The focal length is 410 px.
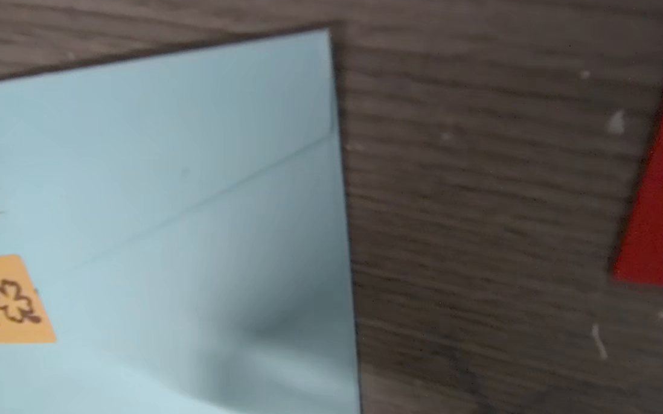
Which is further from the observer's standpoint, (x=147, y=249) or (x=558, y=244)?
(x=147, y=249)

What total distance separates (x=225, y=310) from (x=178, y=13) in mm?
60

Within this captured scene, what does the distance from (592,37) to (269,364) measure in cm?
8.8

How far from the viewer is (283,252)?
88 mm

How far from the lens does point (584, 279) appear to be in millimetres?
76

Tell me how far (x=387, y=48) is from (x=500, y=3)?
18 mm

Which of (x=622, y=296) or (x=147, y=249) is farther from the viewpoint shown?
(x=147, y=249)

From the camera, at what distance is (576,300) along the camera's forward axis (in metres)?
0.08

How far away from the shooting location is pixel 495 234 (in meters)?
0.08

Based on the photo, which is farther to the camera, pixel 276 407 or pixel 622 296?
pixel 276 407

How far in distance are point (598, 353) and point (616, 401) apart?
0.037ft

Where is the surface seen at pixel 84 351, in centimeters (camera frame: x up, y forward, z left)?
(-3.9, 11.1, 7.1)

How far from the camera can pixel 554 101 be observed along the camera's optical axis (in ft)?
0.23

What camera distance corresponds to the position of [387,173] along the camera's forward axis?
7.8 centimetres

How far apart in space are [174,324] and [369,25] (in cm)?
7.9

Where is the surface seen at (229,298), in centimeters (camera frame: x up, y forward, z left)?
(-2.0, 9.5, 2.5)

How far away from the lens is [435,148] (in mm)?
75

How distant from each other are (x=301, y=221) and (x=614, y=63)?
0.192ft

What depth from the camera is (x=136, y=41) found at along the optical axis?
0.08 metres

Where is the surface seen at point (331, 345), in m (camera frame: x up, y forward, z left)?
(-0.030, 0.093, 0.000)

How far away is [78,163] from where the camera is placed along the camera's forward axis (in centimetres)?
9.2
